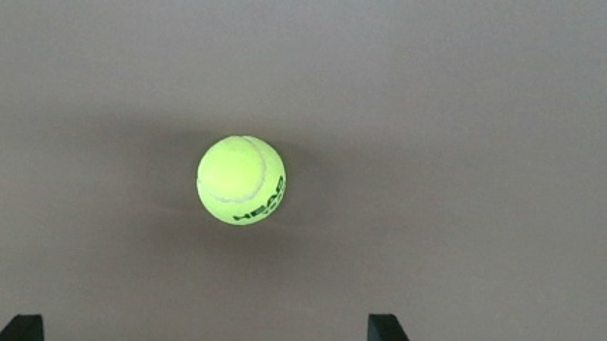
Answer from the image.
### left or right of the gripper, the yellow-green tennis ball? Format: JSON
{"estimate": "right"}

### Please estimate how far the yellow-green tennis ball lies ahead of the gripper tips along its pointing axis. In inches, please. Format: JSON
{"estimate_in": 9.0}

